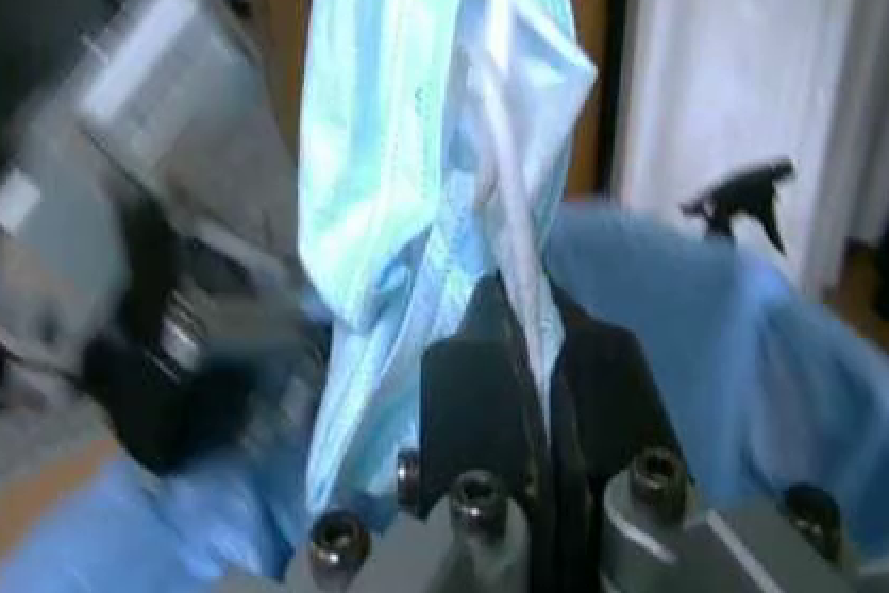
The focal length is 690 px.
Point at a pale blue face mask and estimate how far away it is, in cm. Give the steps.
Location: (451, 75)
Edge pixels: (300, 149), (566, 161)
Apparent size = √((566 - 300)² + (161 - 149)²) = 266 px
True size ≈ 5.0 cm
Distance from the camera = focal length · true size / apparent size = 690 · 5.0 / 266 = 13.0 cm
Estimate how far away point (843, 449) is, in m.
0.183
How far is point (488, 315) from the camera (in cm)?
11.9
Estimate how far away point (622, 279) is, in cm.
21.2
